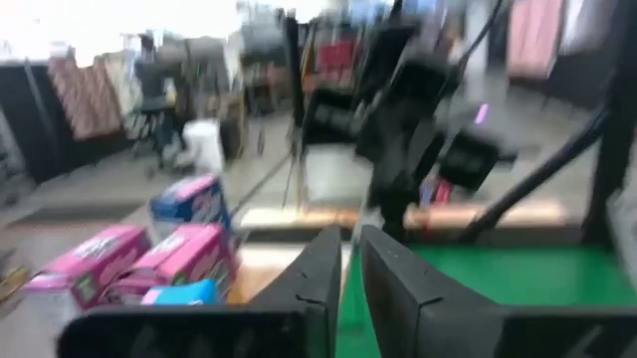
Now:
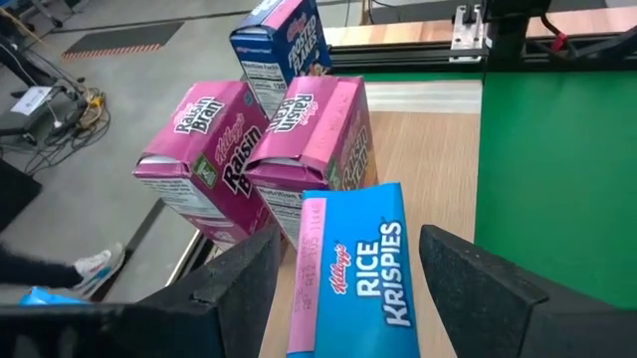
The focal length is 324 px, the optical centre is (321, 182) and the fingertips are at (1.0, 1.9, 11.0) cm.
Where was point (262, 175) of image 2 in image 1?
[127, 284]
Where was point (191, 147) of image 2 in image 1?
[81, 267]
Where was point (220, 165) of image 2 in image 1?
[102, 285]
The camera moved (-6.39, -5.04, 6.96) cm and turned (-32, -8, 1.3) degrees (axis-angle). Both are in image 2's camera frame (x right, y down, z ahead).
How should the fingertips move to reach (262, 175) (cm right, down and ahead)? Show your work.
Match in image 1: (127, 284)
Lens distortion: small
Without the rotation = (127, 284) rotated by (32, 8, -1.3) degrees = (187, 101)
Shift in x = 187 - 262 = -75 px
Pixels from centre = 187 - 321 = -134 px
Depth = (focal length × move right - pixels from centre × move ahead) / shift = (324 × (-6.39) - (-134) × 6.96) / (-75) = (-2070.36 - (-932.64)) / (-75) = -1137.72 / (-75) = 15.2 cm
Right of the camera = (x - centre x) × depth / focal length = (262 - 321) × 15.2 / 324 = -2.8 cm
Down from the camera = (y - centre y) × depth / focal length = (175 - 182) × 15.2 / 324 = -0.3 cm
From the fingertips = (right, down, depth) - fingertips = (-2.8, -0.3, 15.2) - (1.0, 1.9, 11.0) = (-3.8, -2.2, 4.2) cm
If I closed now, would that point be between the fingertips? no
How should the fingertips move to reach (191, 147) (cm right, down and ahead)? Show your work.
Match in image 1: (81, 267)
Lens distortion: small
Without the rotation = (81, 267) rotated by (32, 8, -1.3) degrees = (143, 86)
Shift in y = 86 - 147 = -61 px
Pixels from centre = 86 - 182 = -96 px
Depth = (focal length × move down - pixels from centre × move ahead) / shift = (324 × (-5.04) - (-96) × 6.96) / (-61) = (-1632.96 - (-668.16)) / (-61) = -964.8 / (-61) = 15.8 cm
Right of the camera = (x - centre x) × depth / focal length = (191 - 321) × 15.8 / 324 = -6.3 cm
Down from the camera = (y - centre y) × depth / focal length = (147 - 182) × 15.8 / 324 = -1.7 cm
From the fingertips = (right, down, depth) - fingertips = (-6.3, -1.7, 15.8) - (1.0, 1.9, 11.0) = (-7.3, -3.6, 4.8) cm
If I closed now, would that point be between the fingertips? no
